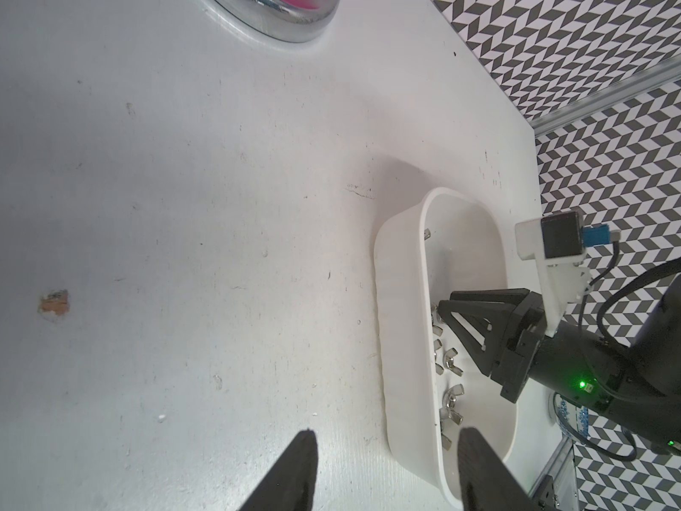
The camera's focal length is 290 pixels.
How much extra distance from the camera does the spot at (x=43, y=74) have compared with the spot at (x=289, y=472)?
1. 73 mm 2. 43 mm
1
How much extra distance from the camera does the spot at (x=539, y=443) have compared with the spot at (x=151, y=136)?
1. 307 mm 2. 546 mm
1
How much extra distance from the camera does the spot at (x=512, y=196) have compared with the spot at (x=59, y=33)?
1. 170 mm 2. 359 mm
2
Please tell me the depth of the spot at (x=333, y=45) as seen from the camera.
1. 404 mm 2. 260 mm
2
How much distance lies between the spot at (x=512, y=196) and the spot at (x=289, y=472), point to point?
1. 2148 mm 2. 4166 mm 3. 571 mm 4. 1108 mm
3
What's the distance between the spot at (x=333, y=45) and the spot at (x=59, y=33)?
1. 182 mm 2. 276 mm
1
